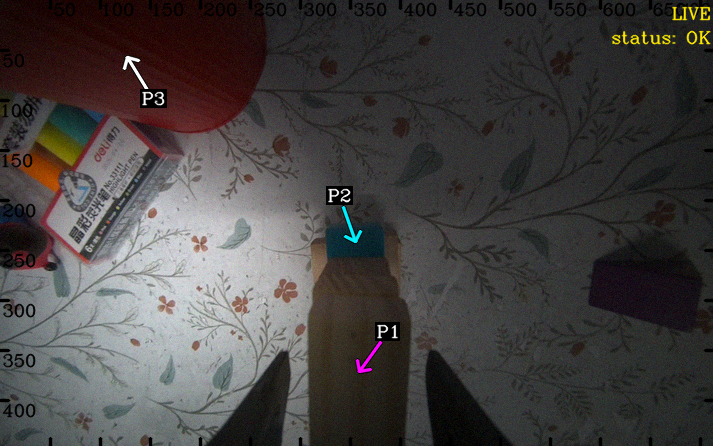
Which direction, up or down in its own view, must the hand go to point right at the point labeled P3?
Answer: up
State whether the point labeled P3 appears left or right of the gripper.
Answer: left
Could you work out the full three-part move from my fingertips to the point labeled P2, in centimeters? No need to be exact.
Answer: 0 centimetres right, 2 centimetres up, 5 centimetres forward
